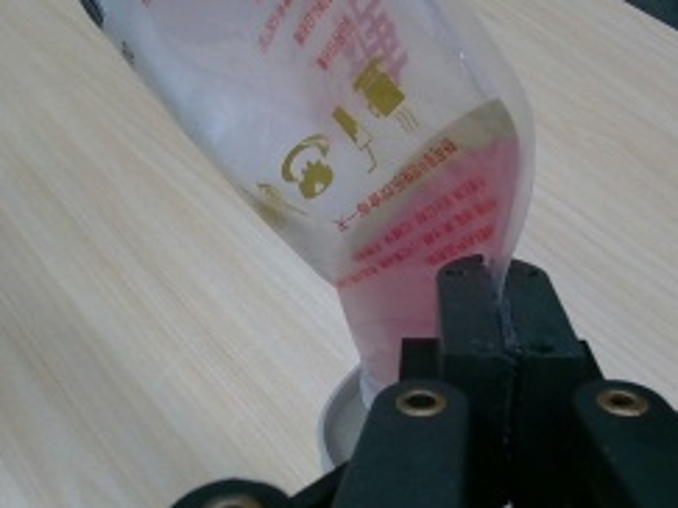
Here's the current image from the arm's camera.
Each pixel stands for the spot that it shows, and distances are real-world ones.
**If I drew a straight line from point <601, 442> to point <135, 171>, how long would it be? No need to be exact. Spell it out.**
Thirty-eight centimetres

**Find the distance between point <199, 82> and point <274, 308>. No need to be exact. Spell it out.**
Twenty-one centimetres

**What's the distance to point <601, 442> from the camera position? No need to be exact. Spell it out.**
Six centimetres

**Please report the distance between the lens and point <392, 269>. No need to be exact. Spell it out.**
Fourteen centimetres

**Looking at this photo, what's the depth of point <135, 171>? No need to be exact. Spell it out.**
Forty-one centimetres

